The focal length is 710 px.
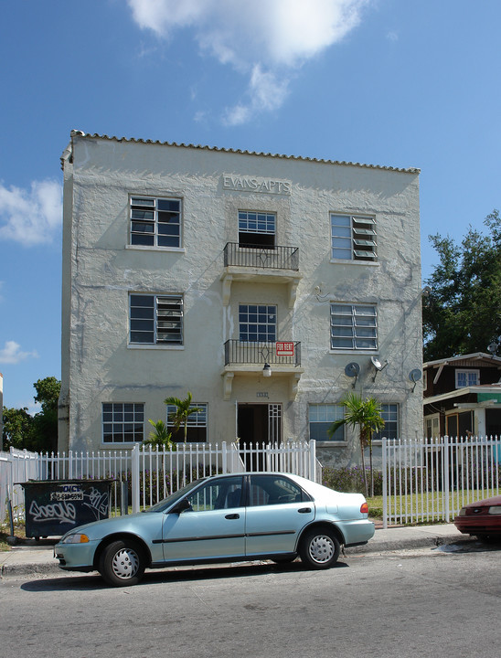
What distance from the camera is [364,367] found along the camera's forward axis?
73.9ft

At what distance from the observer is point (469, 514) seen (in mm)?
11789

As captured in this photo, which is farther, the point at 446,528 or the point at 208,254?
the point at 208,254

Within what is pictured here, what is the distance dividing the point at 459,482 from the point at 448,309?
23.9 meters

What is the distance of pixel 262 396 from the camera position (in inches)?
847

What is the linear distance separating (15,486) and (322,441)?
372 inches

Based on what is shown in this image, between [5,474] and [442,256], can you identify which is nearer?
[5,474]

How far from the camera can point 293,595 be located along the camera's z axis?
8.23 metres

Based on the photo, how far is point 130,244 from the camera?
2122cm

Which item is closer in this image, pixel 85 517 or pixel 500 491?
pixel 85 517

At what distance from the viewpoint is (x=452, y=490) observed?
14.3 metres

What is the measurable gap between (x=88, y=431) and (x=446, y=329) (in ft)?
74.4

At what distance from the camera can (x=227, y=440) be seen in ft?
69.4

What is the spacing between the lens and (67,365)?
2119cm

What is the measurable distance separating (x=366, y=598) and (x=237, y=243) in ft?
49.3

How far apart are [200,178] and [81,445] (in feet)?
29.0

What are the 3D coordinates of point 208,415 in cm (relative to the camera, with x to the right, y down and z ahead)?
(-124, 259, 2111)

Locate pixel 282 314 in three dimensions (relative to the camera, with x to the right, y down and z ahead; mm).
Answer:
(1012, -442, 22000)

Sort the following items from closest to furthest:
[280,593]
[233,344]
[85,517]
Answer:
[280,593], [85,517], [233,344]

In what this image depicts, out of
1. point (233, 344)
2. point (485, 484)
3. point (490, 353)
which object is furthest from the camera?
point (490, 353)

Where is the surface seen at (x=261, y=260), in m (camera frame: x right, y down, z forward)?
(0.35, -2.11, 21.84)

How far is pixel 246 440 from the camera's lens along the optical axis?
22938 mm

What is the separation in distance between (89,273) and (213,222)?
4123mm
